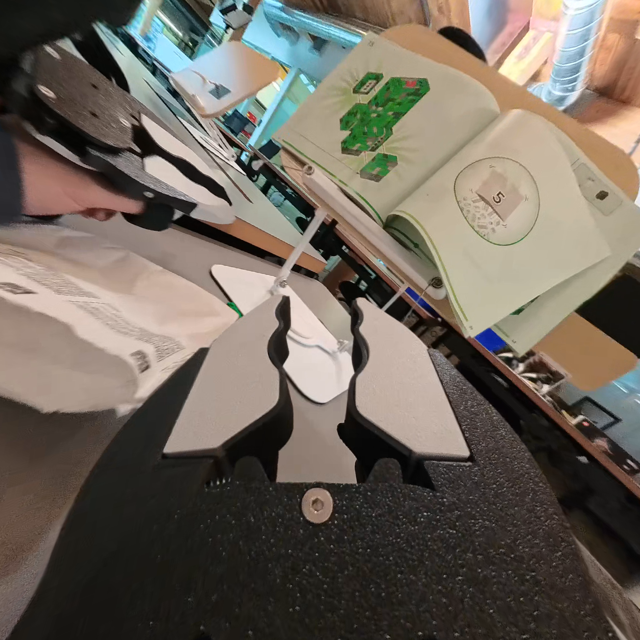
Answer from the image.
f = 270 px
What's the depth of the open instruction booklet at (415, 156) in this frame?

285 mm

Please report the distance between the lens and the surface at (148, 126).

205 mm

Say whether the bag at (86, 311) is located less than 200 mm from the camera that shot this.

Yes

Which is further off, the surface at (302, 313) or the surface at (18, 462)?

The surface at (302, 313)

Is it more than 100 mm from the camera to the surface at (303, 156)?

Yes

